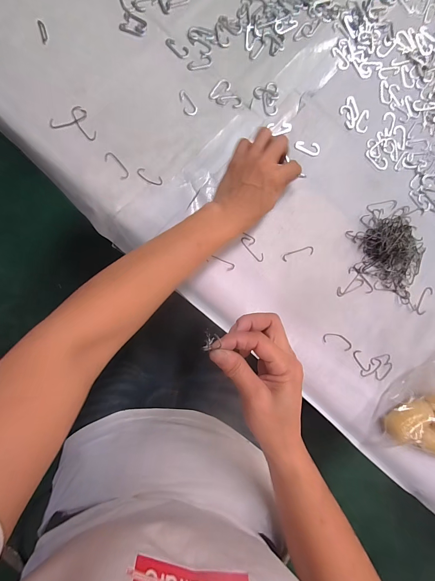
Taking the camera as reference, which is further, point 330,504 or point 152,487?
point 152,487

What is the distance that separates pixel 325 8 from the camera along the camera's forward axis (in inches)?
17.20

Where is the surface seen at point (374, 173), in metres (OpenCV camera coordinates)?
(0.227, -0.169, 0.423)

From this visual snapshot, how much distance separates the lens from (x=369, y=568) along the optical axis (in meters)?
0.275

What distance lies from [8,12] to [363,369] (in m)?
0.670

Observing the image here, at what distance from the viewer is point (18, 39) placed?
38.5cm

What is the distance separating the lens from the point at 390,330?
16.03 inches

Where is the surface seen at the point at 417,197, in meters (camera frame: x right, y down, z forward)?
(0.290, -0.134, 0.424)

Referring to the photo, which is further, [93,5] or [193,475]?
[93,5]

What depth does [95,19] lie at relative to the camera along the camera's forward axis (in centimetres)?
40.0

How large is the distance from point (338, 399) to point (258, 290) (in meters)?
0.180

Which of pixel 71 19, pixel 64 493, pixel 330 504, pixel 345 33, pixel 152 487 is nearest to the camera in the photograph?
pixel 330 504

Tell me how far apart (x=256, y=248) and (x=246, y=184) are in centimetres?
9.7

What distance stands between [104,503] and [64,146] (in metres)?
0.428

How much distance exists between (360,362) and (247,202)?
0.262 metres

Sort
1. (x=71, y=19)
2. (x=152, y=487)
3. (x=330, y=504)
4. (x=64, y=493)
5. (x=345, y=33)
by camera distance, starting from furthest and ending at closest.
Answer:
(x=345, y=33) → (x=71, y=19) → (x=64, y=493) → (x=152, y=487) → (x=330, y=504)

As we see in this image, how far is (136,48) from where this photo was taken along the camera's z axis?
40.7cm

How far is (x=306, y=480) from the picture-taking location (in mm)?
256

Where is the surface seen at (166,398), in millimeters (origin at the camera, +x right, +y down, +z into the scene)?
(-74, 156, 425)

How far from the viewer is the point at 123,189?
1.284ft

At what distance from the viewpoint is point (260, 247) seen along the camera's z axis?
0.400 metres

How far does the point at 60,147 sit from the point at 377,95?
0.460 m
